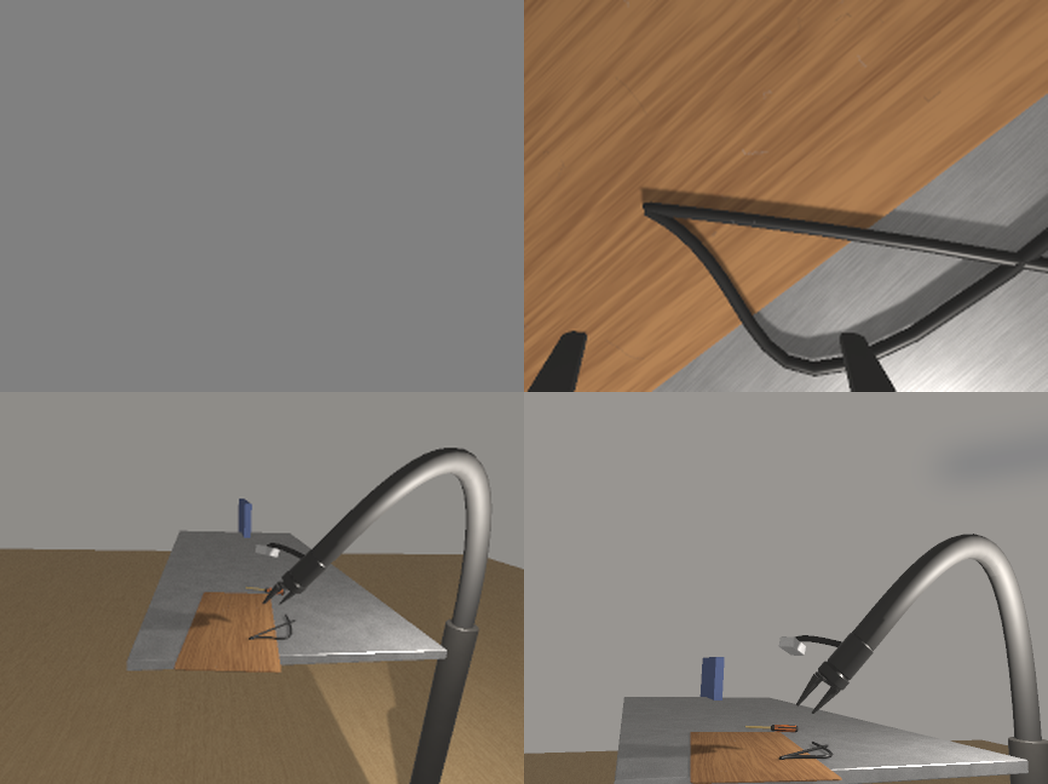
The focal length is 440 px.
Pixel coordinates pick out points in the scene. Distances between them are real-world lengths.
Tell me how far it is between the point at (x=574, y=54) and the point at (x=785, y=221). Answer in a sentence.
The distance from the point at (x=574, y=54) to the point at (x=785, y=221) is 14.2 cm.
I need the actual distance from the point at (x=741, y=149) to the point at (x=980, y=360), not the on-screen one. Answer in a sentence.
The direct distance between the point at (x=741, y=149) and the point at (x=980, y=360) works out to 13.7 cm.
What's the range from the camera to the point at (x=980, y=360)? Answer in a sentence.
The distance from the camera to the point at (x=980, y=360) is 21.3 cm.
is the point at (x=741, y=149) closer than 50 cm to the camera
yes
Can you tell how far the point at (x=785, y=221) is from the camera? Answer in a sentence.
The camera sees the point at (x=785, y=221) at a depth of 20.7 cm.
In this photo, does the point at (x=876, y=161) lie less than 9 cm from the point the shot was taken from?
no
